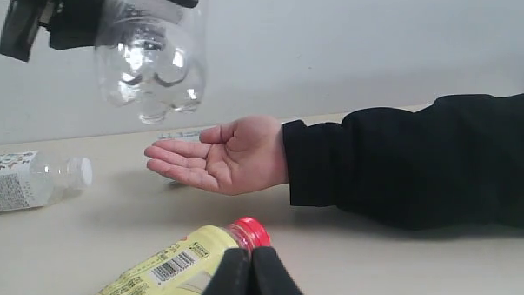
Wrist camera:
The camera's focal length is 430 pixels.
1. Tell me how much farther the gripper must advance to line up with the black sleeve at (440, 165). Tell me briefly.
Still 227 millimetres.
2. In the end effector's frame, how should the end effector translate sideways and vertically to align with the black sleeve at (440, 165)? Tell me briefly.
Move 161 millimetres right and 54 millimetres down.
